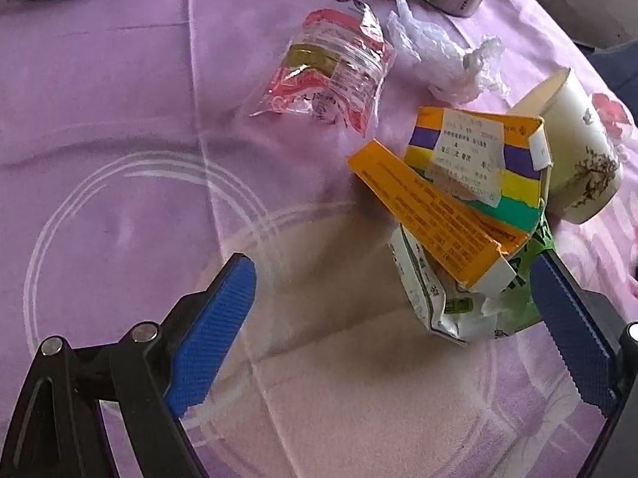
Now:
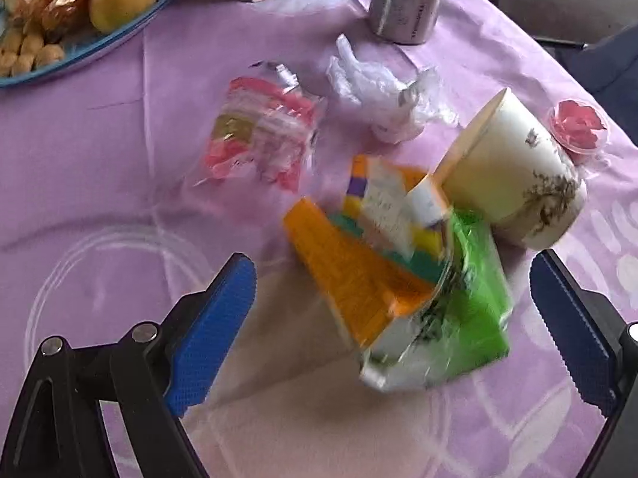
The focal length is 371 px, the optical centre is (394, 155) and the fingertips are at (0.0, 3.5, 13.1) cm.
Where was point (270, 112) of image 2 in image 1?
[354, 49]
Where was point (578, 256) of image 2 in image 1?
[601, 235]
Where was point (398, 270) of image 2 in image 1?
[482, 218]
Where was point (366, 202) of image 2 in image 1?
[438, 153]
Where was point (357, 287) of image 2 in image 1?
[448, 230]
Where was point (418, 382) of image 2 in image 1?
[488, 331]
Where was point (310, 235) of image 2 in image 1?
[388, 177]
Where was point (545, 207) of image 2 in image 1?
[590, 181]
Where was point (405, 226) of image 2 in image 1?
[493, 174]
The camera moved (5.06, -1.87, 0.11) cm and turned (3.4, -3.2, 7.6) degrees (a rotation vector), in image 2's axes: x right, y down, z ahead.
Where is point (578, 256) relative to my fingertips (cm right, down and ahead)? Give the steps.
Same point in image 1: (601, 235)
Lens distortion: too large to triangulate
Depth ≈ 23.9 cm
Right of the camera ≈ 13.4 cm
Down from the camera ≈ 7.4 cm
Offset = (right, down, depth) - fingertips = (13.4, 7.4, 23.9) - (0.0, 3.5, 13.1) = (13.4, 3.9, 10.8) cm
Between the fingers? no
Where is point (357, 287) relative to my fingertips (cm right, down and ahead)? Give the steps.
Same point in image 1: (448, 230)
Lens distortion: small
Without the rotation = (448, 230) rotated by (-3.4, 3.2, -7.6) degrees = (481, 245)
Shift in x = 481 - 357 = 124 px
Pixels from centre = 481 - 394 = 87 px
Depth = (focal length * move right - pixels from centre * move ahead) / shift = (371 * 5.06 - 87 * 0.11) / 124 = (1877.26 - 9.57) / 124 = 1867.69 / 124 = 15.1 cm
Right of the camera ≈ -1.6 cm
Down from the camera ≈ 5.7 cm
Offset = (right, down, depth) - fingertips = (-1.6, 5.7, 15.1) - (0.0, 3.5, 13.1) = (-1.6, 2.2, 2.0) cm
Between the fingers? no
